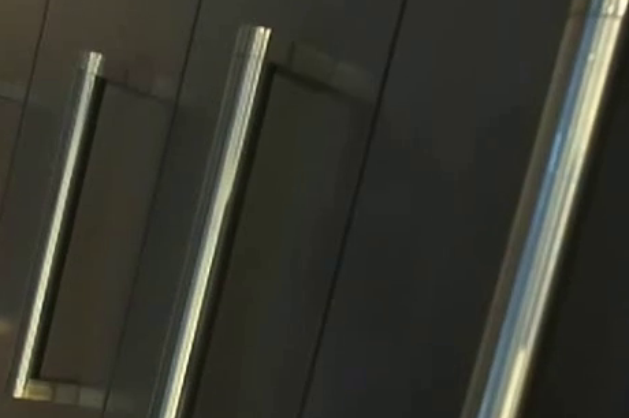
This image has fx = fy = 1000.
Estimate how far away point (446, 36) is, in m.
0.31
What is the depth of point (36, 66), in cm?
65.2
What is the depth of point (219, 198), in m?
0.36
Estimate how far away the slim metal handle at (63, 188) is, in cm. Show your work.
Real size ≈ 17.1 cm
Edge pixels: (31, 399), (84, 53)
Apparent size = √((84 − 31)² + (399 − 53)²) = 350 px
Distance = focal length × real size ÷ apparent size = 1000 × 17.1 ÷ 350 = 48.9 cm
